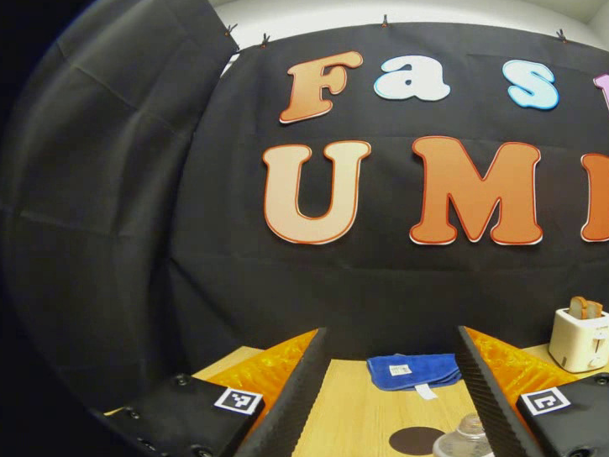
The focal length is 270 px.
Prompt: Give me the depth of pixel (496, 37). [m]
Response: 0.536 metres.

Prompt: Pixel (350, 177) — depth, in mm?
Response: 627 millimetres.

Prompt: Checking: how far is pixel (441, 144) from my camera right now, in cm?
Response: 54.5 centimetres.

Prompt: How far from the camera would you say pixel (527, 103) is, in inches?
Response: 18.6 inches.

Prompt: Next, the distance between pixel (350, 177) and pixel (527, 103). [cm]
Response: 56.6 centimetres.

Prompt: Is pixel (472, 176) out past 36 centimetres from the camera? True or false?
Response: True.

